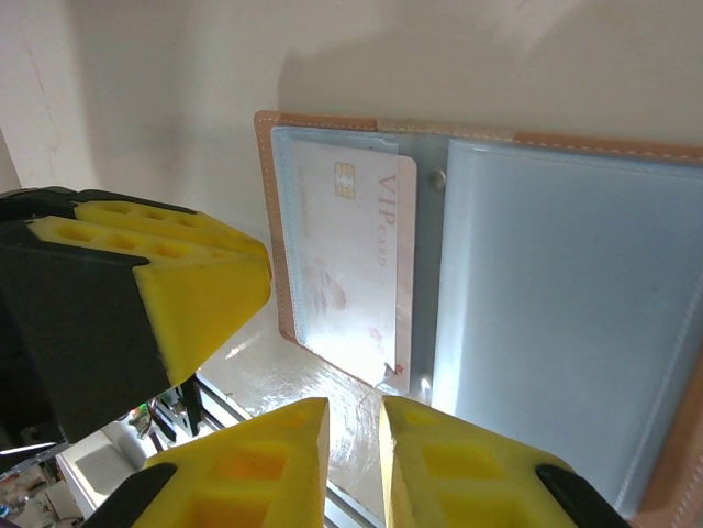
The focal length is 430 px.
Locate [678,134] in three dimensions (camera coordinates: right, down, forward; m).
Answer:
(0.066, -0.026, 0.086)

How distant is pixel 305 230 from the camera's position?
0.16 meters

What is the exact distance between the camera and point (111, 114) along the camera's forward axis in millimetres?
270

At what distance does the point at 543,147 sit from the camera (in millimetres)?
99

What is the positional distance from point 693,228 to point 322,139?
10.1 cm

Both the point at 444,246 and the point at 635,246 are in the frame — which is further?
the point at 444,246

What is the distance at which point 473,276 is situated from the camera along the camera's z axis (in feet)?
0.39

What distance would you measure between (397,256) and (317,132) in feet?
0.16

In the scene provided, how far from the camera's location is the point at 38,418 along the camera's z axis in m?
0.12

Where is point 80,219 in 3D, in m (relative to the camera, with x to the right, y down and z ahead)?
(-0.085, -0.014, 0.135)

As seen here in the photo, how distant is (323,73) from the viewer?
14.2 centimetres

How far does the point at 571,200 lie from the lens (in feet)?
0.31

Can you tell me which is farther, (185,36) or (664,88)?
(185,36)

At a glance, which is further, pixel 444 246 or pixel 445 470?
pixel 444 246

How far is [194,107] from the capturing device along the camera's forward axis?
20.1cm

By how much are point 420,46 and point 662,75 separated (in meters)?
0.06

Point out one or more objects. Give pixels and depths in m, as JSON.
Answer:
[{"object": "pale pinkish credit card", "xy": [352, 254], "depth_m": 0.147}]

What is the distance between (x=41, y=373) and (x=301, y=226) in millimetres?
91
